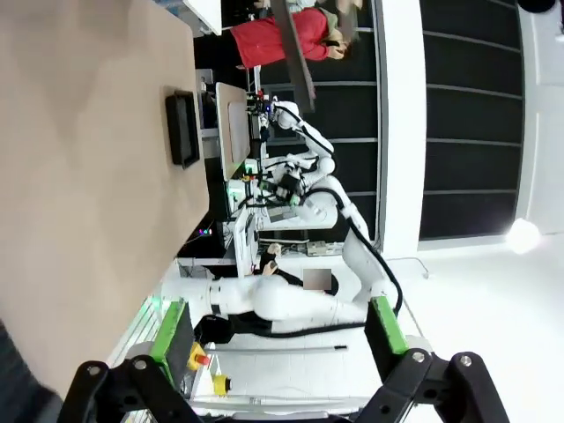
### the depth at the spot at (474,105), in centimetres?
425.6 cm

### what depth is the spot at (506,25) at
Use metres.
3.614 m

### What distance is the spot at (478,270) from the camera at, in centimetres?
426.4 cm

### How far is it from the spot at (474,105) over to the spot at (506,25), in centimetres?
161.8 cm

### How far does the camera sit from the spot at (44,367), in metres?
0.256 m

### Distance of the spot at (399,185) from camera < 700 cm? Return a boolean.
true

